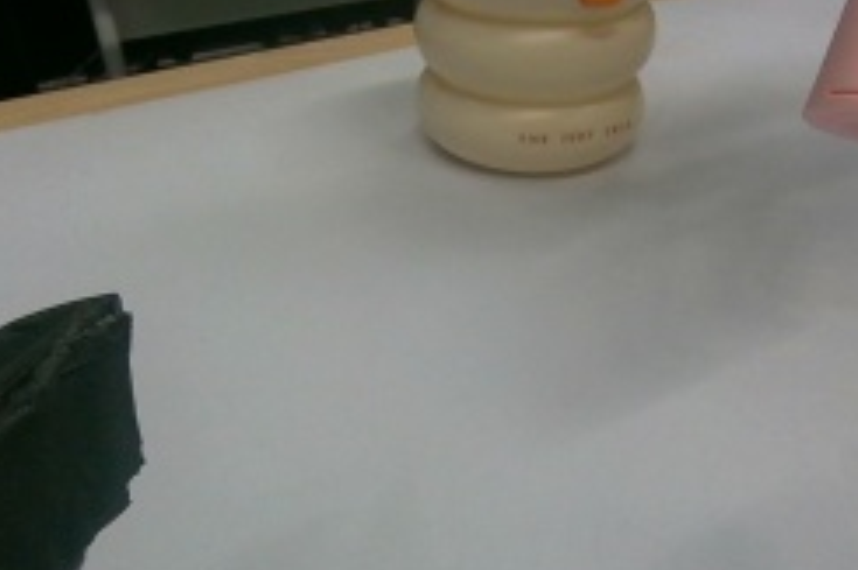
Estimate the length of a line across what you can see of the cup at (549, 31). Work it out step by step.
True span ≈ 9.6 cm
Endpoints: (414, 31), (653, 31)
Span in the image = 653 − 414 = 239 px
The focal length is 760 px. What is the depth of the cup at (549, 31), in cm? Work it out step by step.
Depth = focal length × true span / span in the image = 760 × 9.6 / 239 = 30.5 cm
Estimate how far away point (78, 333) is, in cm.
7.8
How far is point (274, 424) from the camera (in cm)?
21.0
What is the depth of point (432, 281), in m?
0.264
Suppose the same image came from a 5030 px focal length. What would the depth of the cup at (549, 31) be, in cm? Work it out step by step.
Depth = focal length × true span / span in the image = 5030 × 9.6 / 239 = 202.0 cm
